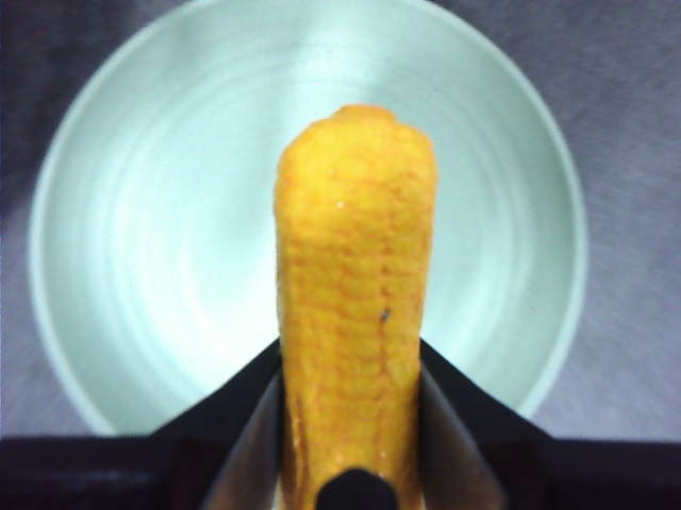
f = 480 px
[request] What's the length of the vector from the point at <375, 124> to the point at <219, 237> (inches)?
[reply] 4.6
[request] What's the depth to the point at <219, 237> (inches)?
[reply] 7.6
[request] How far is the point at <451, 338> to the point at <145, 409> (inches)?
[reply] 5.1
[request] Can you tell how far the point at <375, 124> is from the camera (inches)?
[reply] 3.6
[request] Need to know if the point at <620, 353> is further from the camera than the point at <145, 409>.
[reply] yes
[request] Estimate depth: the point at <361, 62>. Report lengths in inches.
[reply] 7.1
[request] What's the distance to the point at <451, 338> from the camera position (inches)?
[reply] 8.3
[request] How far away does the point at <277, 255> sit from the point where this was shot (inches)?
[reply] 3.8
